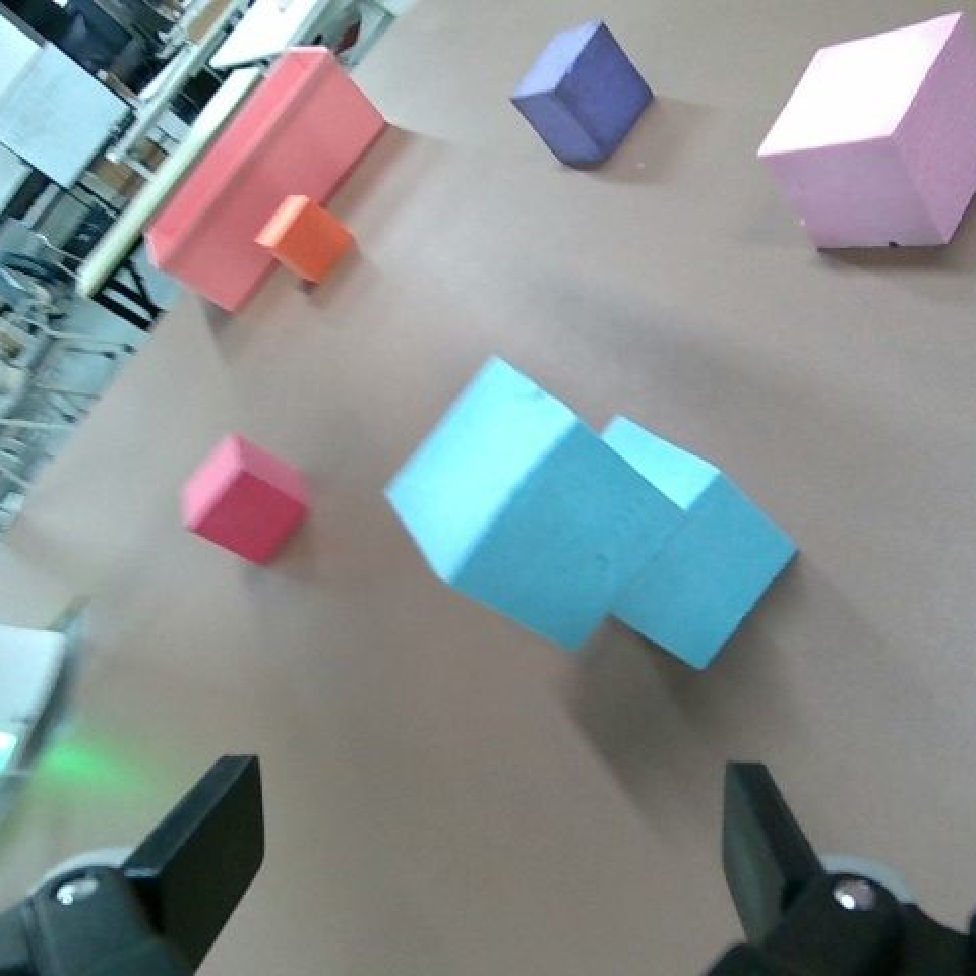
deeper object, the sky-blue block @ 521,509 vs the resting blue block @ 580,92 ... the resting blue block
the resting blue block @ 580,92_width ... 8 cm
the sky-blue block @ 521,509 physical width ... 8 cm
